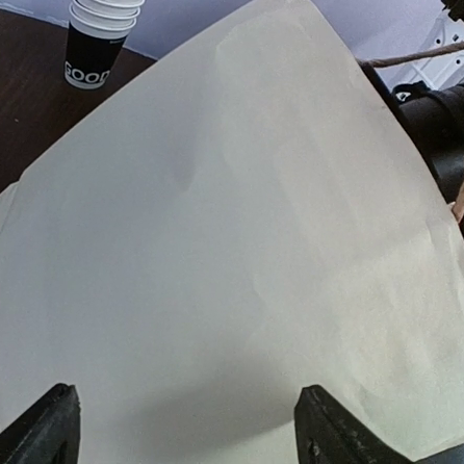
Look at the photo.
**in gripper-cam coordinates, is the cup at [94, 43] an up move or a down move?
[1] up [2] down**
[1] up

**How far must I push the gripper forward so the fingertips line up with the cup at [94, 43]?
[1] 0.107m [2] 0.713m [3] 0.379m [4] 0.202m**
[3] 0.379m

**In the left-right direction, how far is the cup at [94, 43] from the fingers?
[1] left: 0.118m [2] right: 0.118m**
[1] left: 0.118m

